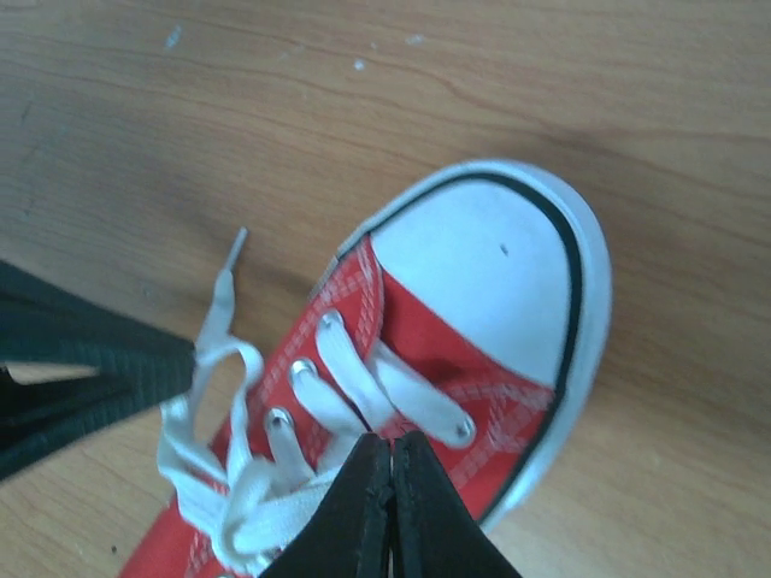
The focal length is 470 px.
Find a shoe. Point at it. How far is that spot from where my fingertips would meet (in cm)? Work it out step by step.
Where the fingertips would meet: at (391, 455), depth ≈ 9.5 cm
Shoe: at (453, 324), depth ≈ 12.7 cm
Ahead = object depth - fingertip depth = 12.7 - 9.5 = 3.2 cm
Right of the fingertips ≈ 1.7 cm
Down from the fingertips ≈ -2.4 cm
Total distance = sqrt(ahead^2 + right^2 + down^2) = sqrt(3.2^2 + 1.7^2 + (-2.4)^2) = 4.3 cm
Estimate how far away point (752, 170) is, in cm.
14.8
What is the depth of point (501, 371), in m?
0.124
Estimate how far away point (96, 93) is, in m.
0.236
